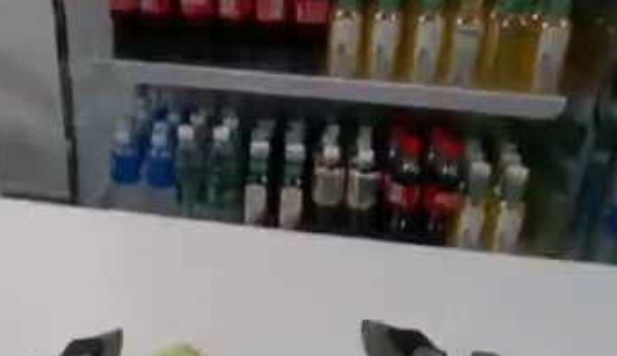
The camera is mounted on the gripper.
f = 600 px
Q1. what depth is pixel (376, 235) at
[cm]
A1. 128.8 cm, roughly.

Q2. distance camera pixel (472, 73)
[cm]
A2. Pixel (472, 73) sits about 116.3 cm away.

Q3. What's nearer the camera in this picture, pixel (436, 280) or pixel (26, 180)?
A3. Pixel (436, 280) is closest.

Q4. Work out how far pixel (441, 197) is from the camera's viewpoint. [cm]
A4. I'd estimate 123.2 cm.

Q5. From this vantage point, how far off is pixel (118, 282) (cm)?
A5. Maybe 39.1 cm.

Q6. I'd like to know the distance between pixel (472, 73) and pixel (436, 280). [cm]
A6. Estimated: 80.3 cm.

Q7. How far into the scene is pixel (176, 280), counting from the camera (cm)?
A7. It's 40.0 cm away.

